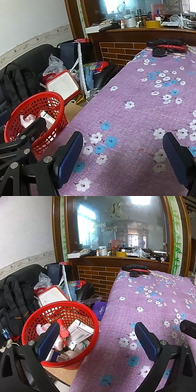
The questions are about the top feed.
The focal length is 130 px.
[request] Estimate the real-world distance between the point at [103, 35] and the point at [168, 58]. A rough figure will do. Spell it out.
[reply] seven hundred seventy-four millimetres
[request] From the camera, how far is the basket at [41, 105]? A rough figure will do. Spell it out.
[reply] four hundred four millimetres
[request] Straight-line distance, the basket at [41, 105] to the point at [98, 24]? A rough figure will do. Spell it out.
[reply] nine hundred sixty-eight millimetres
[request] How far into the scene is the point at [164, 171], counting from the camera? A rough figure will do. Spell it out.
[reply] one hundred fifty-four millimetres
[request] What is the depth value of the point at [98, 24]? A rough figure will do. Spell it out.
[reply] one thousand fifty-one millimetres
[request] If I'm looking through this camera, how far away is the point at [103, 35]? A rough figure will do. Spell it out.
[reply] one thousand seventy-two millimetres
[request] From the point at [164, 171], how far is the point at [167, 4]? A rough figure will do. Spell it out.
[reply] one thousand sixty millimetres
